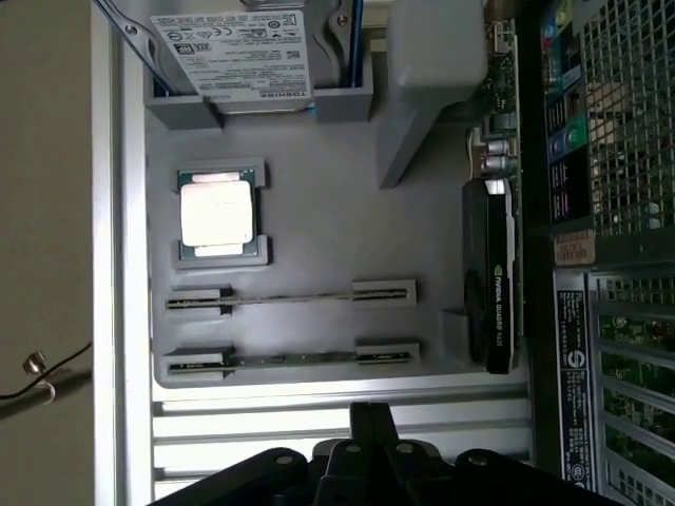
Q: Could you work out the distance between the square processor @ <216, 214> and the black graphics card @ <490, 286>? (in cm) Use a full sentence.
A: A string stretched from the square processor @ <216, 214> to the black graphics card @ <490, 286> would measure 16 cm.
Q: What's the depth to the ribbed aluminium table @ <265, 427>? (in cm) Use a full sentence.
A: The depth of the ribbed aluminium table @ <265, 427> is 26 cm.
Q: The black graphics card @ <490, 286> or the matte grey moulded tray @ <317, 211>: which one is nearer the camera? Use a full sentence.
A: Between the matte grey moulded tray @ <317, 211> and the black graphics card @ <490, 286>, the nearer to the camera turns out to be the black graphics card.
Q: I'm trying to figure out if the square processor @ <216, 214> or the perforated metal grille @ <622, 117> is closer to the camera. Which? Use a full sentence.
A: Of the square processor @ <216, 214> and the perforated metal grille @ <622, 117>, the lower depth value goes to the perforated metal grille.
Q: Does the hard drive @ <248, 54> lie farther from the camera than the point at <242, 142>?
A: No.
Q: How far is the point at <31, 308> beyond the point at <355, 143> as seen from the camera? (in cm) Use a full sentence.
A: The distance from the camera to the point at <31, 308> exceeds that to the point at <355, 143> by 86 cm.
